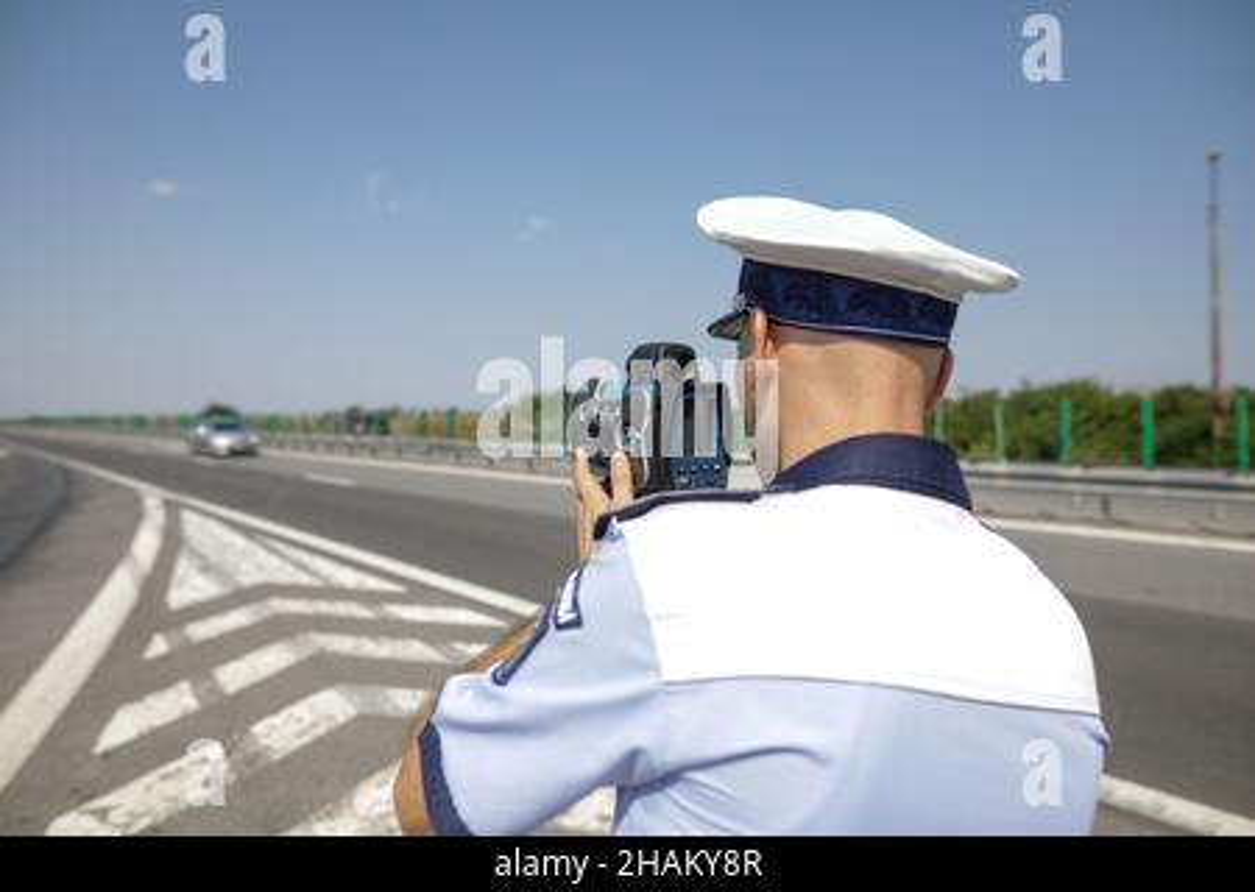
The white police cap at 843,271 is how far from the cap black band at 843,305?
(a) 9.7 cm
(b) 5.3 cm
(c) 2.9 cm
(c)
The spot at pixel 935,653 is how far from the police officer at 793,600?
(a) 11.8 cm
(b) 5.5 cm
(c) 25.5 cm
(a)
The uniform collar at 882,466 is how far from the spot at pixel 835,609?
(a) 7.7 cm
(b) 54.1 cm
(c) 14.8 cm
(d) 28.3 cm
(c)
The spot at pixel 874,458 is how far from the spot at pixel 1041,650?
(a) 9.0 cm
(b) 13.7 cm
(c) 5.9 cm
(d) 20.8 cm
(d)
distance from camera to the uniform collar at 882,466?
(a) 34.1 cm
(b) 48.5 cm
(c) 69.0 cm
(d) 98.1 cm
(d)
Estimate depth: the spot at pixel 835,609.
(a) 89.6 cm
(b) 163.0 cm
(a)
